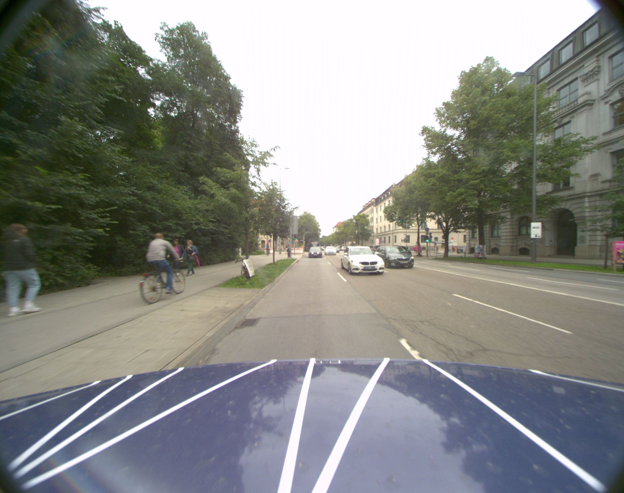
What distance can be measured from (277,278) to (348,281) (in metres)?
3.56

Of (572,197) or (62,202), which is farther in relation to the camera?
(572,197)

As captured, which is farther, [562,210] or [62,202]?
[562,210]

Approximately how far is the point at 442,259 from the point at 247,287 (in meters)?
31.1

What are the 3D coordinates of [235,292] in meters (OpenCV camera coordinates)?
(-2.64, 1.48, 7.43)

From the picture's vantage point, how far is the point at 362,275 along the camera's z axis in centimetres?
1292

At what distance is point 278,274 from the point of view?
12.1m

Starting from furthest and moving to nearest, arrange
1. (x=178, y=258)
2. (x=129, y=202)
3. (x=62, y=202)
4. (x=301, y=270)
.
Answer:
(x=301, y=270) → (x=178, y=258) → (x=129, y=202) → (x=62, y=202)

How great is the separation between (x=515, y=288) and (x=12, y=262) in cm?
1425

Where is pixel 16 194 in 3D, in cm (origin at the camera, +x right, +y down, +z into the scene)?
(-725, -134, 536)

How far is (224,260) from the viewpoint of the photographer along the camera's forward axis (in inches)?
725

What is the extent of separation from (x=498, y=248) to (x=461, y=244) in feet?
121

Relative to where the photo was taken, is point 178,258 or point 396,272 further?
point 396,272

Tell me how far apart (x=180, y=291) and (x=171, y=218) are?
7.50 m

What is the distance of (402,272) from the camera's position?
14.3m

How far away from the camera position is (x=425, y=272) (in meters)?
13.6

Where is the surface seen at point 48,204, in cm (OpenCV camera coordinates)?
(-737, -123, 611)

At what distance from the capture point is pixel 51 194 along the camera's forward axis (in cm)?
570

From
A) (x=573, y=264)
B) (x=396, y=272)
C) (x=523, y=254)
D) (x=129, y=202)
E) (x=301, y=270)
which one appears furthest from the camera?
(x=523, y=254)

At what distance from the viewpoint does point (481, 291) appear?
26.1 ft

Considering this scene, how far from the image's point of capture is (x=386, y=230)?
255 feet

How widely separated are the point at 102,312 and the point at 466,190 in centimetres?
2799

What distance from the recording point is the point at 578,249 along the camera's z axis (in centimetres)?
2074
